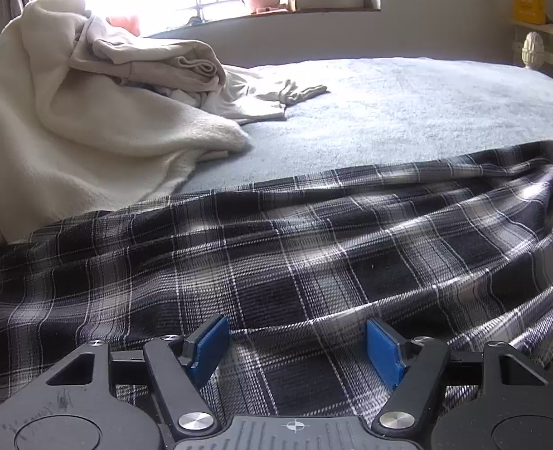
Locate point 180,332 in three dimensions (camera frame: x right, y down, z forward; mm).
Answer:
(-47, 51, 154)

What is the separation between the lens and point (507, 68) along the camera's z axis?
2.235ft

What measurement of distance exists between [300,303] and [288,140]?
0.223 metres

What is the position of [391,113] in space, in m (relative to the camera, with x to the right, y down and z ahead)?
(0.143, -0.143, 0.395)

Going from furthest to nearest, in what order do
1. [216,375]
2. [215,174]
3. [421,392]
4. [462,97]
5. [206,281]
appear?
[462,97]
[215,174]
[206,281]
[216,375]
[421,392]

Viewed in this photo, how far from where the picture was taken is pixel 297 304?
0.164m

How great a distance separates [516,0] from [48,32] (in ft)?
5.967

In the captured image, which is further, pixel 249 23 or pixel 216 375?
pixel 249 23

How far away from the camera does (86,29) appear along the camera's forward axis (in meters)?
0.358

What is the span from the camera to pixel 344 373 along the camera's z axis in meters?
0.131

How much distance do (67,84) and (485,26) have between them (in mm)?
1727

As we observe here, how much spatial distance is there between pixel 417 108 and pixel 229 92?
277 mm

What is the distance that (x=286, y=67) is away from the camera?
0.713m

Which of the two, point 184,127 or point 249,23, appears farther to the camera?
point 249,23

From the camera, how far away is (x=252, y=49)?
51.34 inches

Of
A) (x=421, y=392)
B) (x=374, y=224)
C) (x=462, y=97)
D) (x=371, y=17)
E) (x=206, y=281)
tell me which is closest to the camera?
(x=421, y=392)

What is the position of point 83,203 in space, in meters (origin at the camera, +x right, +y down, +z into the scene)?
(-0.164, -0.020, 0.254)

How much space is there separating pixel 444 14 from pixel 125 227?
1643 mm

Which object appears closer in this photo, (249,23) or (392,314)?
(392,314)

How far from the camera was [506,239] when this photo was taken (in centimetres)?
17.9

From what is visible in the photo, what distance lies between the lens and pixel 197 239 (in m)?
0.207

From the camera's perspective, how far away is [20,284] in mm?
189

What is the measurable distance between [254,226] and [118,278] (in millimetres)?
91
